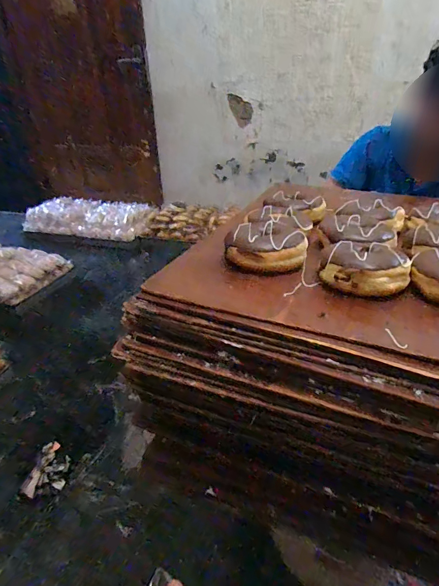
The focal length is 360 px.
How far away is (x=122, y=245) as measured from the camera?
212.1cm

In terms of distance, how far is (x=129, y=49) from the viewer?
6.555 ft

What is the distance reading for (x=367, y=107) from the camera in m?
1.88

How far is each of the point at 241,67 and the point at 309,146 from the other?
57.3 cm

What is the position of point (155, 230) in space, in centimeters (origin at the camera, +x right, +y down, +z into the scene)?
(-37.7, -37.1, 215.0)

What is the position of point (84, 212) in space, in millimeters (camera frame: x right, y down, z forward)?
(-887, -528, 2384)

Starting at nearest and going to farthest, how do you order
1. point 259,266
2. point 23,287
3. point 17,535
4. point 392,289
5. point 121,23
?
1. point 392,289
2. point 259,266
3. point 17,535
4. point 23,287
5. point 121,23

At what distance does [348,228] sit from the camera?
494 millimetres

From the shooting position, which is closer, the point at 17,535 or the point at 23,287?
the point at 17,535

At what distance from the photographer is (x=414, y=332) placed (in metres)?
0.33

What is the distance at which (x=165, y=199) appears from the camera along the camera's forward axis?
2497mm

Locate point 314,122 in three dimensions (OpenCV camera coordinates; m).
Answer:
(0.525, -0.940, 2.006)

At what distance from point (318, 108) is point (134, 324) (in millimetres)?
1984

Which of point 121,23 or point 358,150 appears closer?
point 358,150

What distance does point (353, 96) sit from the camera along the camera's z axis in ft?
6.17

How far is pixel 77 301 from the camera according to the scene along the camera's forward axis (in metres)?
1.99

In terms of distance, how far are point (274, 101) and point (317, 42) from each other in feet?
1.10

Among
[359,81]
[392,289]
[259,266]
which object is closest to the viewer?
[392,289]

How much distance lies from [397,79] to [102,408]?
6.547ft

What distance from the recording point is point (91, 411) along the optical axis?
1.03m

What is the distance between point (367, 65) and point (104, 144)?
170.3 cm

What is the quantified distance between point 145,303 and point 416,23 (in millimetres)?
2063

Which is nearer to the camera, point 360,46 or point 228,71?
point 360,46
